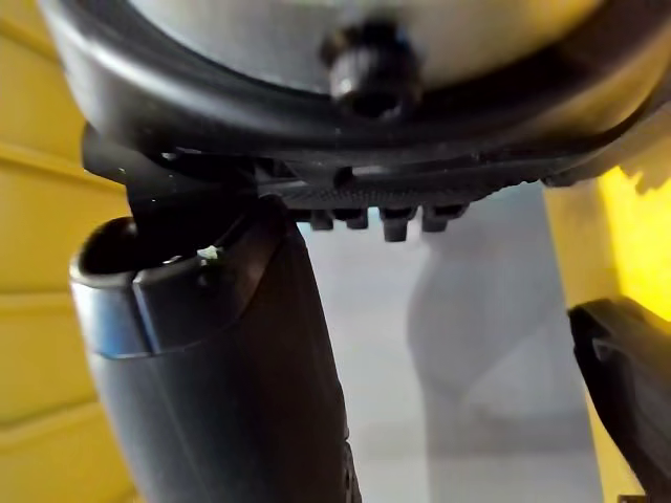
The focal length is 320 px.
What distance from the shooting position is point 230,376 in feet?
0.19

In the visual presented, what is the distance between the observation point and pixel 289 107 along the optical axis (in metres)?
0.06

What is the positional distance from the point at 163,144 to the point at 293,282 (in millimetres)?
37

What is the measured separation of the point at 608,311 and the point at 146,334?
0.11 meters

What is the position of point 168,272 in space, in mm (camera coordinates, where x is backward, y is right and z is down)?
(-54, -30, 3)

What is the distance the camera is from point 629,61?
0.167 ft

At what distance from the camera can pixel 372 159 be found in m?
0.06

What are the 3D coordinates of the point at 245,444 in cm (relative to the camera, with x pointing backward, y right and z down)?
(-6.4, -1.9, 3.7)

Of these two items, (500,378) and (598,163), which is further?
(500,378)

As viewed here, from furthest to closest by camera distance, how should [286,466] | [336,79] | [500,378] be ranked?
[500,378], [286,466], [336,79]

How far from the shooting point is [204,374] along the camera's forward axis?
2.18 inches

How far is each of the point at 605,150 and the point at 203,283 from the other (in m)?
0.09

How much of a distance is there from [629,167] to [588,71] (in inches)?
1.62

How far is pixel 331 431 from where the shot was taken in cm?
8.4

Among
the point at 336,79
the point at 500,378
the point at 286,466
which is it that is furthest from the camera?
the point at 500,378

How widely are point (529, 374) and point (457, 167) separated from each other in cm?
13.4

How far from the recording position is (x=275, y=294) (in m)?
0.07

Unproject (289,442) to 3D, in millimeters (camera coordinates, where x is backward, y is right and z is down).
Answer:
(-71, -12, 41)

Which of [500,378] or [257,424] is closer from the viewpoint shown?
[257,424]

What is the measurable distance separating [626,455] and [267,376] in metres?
0.08

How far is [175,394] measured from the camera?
56 millimetres

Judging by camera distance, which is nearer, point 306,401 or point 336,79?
point 336,79

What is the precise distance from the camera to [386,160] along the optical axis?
63mm
